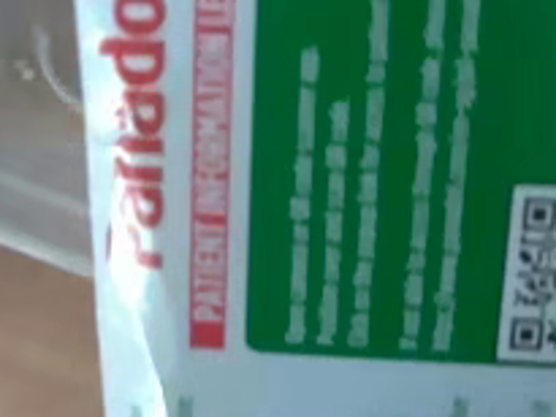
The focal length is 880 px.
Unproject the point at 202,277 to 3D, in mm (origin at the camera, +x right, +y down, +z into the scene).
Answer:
(-6, 5, 67)

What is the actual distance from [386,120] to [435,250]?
0.034 ft

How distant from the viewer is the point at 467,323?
0.07 m

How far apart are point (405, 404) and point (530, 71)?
2.7cm

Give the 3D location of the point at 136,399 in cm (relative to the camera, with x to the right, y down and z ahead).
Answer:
(-1.1, 1.5, 7.1)

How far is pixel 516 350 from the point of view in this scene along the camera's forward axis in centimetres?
6.7

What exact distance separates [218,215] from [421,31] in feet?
0.07

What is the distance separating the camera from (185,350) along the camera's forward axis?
6.9 cm

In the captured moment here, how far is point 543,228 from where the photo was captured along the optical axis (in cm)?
6.5

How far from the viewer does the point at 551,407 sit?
6.8 cm

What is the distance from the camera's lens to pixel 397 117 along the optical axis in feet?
0.21

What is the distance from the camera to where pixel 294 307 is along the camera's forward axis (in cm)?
6.7

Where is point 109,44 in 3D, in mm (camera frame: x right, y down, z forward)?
(-12, -12, 65)

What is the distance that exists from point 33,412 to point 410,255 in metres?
0.35

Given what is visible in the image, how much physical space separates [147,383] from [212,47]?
2.7 centimetres

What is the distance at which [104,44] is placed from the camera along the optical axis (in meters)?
0.07

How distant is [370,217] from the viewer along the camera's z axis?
0.214 ft
